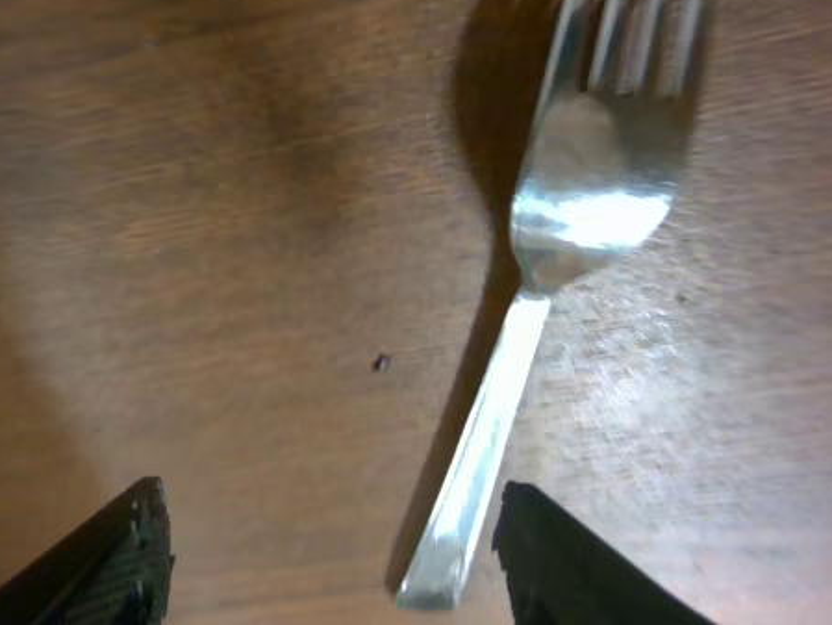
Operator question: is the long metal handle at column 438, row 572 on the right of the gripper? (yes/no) yes
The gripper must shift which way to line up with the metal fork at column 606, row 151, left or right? right
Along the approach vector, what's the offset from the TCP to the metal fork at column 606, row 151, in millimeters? approx. 35 mm
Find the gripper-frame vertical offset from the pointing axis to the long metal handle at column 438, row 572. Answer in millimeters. down by 79 mm
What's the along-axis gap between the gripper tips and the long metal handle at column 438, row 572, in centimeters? approx. 5.5 cm
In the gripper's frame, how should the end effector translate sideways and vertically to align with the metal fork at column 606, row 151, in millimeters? right by 49 mm / up by 49 mm
